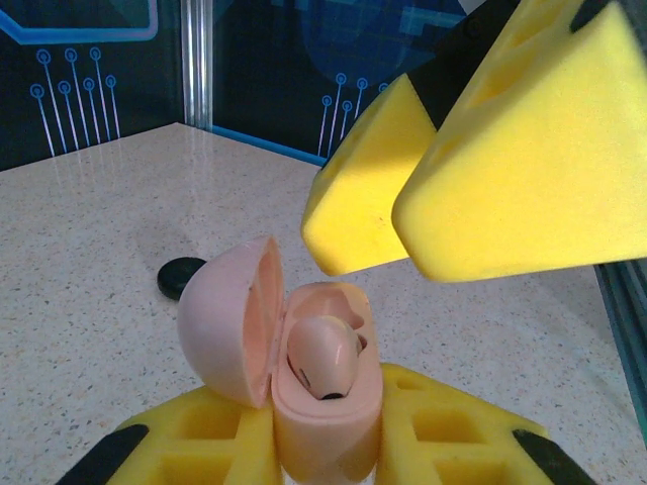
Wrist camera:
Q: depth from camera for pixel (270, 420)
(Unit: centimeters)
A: approximately 6.6 centimeters
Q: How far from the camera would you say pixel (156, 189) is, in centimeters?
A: approximately 50.1 centimeters
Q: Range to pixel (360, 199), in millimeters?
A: approximately 106 millimeters
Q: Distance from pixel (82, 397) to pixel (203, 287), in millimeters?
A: approximately 245 millimeters
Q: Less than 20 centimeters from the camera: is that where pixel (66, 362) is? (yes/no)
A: no
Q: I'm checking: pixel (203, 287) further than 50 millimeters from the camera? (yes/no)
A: yes
